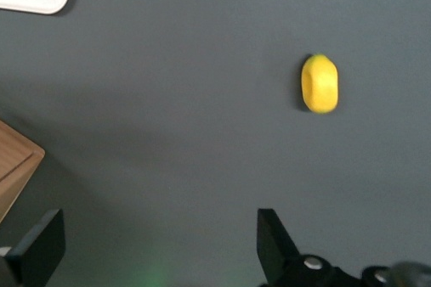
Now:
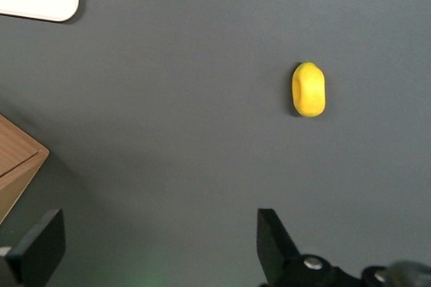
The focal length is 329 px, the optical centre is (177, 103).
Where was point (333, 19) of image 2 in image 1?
[347, 6]
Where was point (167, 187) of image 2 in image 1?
[169, 185]
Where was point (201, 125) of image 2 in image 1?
[205, 121]
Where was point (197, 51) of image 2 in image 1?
[200, 43]
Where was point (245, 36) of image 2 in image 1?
[251, 26]
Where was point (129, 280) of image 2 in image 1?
[133, 277]
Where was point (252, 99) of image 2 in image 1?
[258, 94]
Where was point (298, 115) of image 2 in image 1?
[308, 110]
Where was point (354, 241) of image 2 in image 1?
[362, 236]
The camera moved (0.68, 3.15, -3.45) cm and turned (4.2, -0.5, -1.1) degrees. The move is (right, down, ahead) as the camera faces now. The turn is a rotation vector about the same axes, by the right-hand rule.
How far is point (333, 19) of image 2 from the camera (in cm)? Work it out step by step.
Same point in image 1: (347, 6)
Lens distortion: small
Without the rotation = (347, 6) rotated by (-4.2, 0.5, 1.1) degrees = (349, 35)
Parallax in x = 349 − 333 = 16 px
Pixels from centre = 349 − 177 = 172 px
Depth = (focal length × move right − pixels from centre × move ahead) / parallax = (329 × 0.68 − 172 × (-3.45)) / 16 = (223.72 − (-593.4)) / 16 = 817.12 / 16 = 51.1 cm
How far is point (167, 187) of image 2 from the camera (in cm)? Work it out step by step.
Same point in image 1: (169, 185)
Lens distortion: small
Without the rotation = (169, 185) rotated by (-4.2, 0.5, 1.1) degrees = (170, 211)
Parallax in y = 211 − 187 = 24 px
Pixels from centre = 211 − 103 = 108 px
Depth = (focal length × move down − pixels from centre × move ahead) / parallax = (329 × 3.15 − 108 × (-3.45)) / 24 = (1036.35 − (-372.6)) / 24 = 1408.95 / 24 = 58.7 cm
